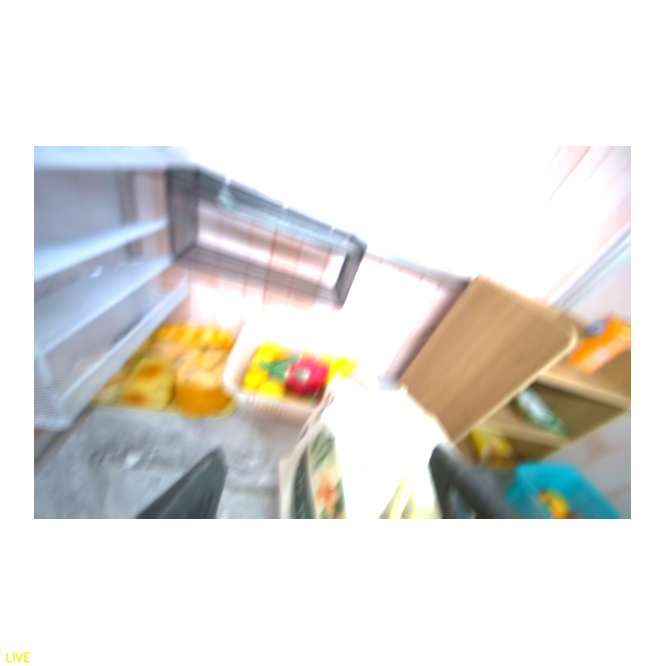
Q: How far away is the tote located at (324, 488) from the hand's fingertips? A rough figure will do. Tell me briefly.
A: Straight-line range from the fingertips to the tote located at (324, 488): 18 centimetres.
